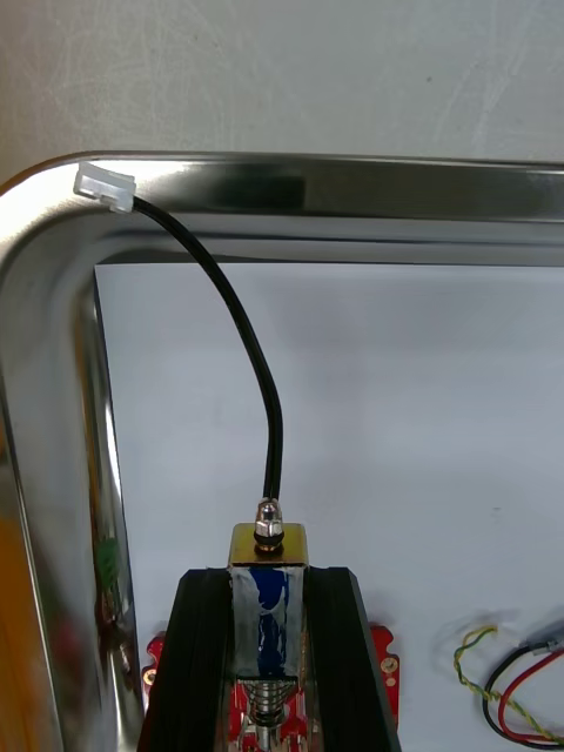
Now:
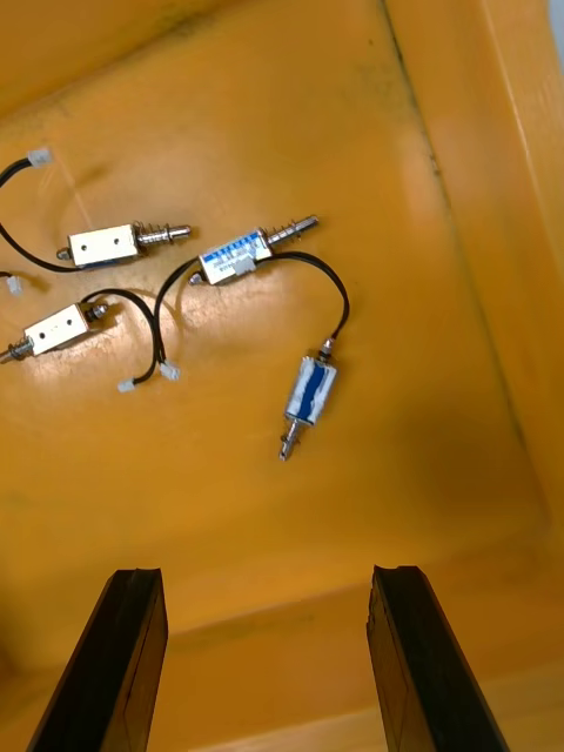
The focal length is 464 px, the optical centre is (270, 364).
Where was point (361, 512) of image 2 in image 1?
out of view
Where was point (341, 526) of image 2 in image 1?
out of view
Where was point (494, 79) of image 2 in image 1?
out of view
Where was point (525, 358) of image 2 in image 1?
out of view
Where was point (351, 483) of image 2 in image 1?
out of view
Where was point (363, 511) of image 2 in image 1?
out of view
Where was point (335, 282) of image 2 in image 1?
out of view
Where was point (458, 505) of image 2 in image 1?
out of view
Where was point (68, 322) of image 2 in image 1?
out of view
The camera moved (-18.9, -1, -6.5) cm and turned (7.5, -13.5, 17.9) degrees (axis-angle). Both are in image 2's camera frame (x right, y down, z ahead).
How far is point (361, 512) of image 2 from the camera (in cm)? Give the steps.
Match in image 1: out of view, so can't triangulate
Depth ≈ 22.3 cm
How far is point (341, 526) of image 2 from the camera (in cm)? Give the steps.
Match in image 1: out of view, so can't triangulate
Depth ≈ 22.6 cm
